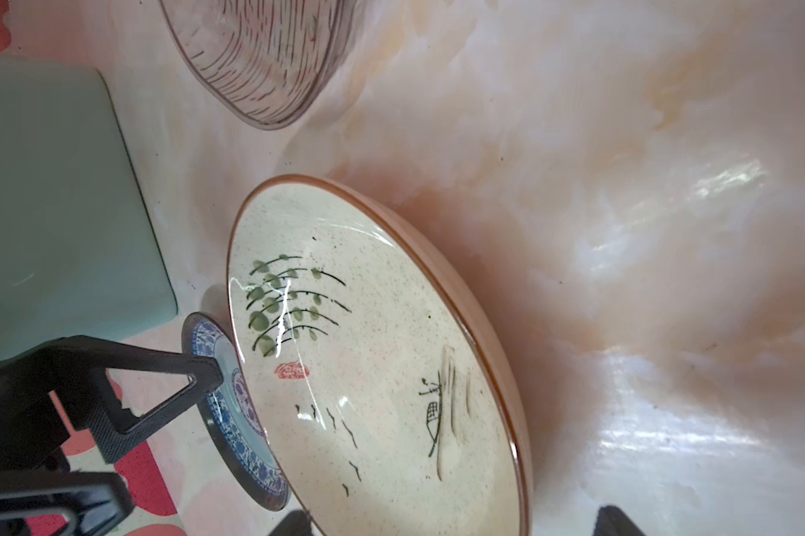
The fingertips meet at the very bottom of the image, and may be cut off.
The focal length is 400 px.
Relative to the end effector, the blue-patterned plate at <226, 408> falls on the left.
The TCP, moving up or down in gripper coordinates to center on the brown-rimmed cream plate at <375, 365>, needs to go 2.1 cm down.
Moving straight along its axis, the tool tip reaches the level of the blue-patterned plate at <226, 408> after 21.3 cm.
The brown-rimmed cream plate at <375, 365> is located 9.9 cm from the end effector's fingertips.
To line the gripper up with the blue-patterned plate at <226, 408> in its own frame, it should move 19.2 cm left and 14.8 cm down.
